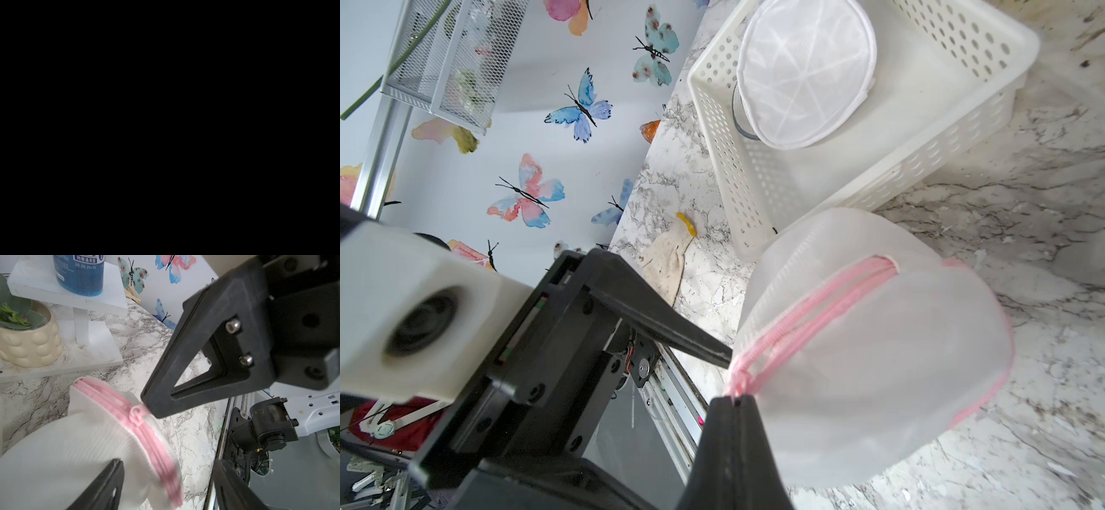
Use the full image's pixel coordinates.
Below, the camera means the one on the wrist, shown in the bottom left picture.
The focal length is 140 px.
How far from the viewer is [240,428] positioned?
36.6 centimetres

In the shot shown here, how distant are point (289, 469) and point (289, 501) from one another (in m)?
0.09

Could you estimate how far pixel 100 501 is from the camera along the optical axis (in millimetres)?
63

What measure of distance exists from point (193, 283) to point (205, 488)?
1.853 feet

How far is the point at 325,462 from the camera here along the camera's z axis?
1.664 ft

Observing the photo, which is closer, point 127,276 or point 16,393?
point 16,393

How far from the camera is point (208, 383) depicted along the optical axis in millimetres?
93

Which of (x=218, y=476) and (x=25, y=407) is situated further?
(x=25, y=407)

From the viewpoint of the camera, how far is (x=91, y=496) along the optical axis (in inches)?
2.40

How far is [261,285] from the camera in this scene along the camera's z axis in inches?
2.59

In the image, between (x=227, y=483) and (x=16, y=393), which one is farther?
(x=16, y=393)

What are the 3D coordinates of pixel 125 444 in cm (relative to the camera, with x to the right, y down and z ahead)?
(-2.7, 3.6, 8.8)

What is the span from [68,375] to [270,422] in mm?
429

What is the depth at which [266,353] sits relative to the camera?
76mm

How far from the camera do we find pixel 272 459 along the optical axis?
410mm

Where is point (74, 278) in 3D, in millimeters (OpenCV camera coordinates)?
(-132, -135, 198)

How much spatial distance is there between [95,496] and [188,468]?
0.28 meters

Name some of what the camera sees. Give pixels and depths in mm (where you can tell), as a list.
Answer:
- pink plastic zip (134,414)
- pot (26,343): 229 mm
